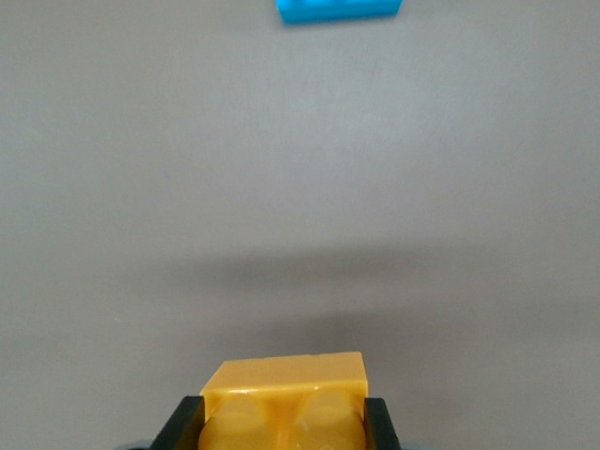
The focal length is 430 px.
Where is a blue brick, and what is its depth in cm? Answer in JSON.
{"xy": [303, 3], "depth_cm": 31.5}
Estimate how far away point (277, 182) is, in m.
0.366
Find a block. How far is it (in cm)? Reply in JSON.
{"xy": [286, 410], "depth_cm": 15.8}
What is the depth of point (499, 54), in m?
0.340
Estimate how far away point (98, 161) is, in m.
0.369
